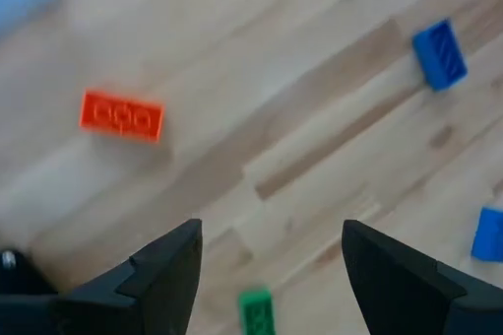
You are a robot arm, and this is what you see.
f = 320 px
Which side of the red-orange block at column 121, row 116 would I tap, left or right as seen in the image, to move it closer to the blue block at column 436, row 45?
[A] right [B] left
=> B
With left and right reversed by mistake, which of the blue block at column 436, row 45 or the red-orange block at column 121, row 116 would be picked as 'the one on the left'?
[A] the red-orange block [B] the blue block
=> B
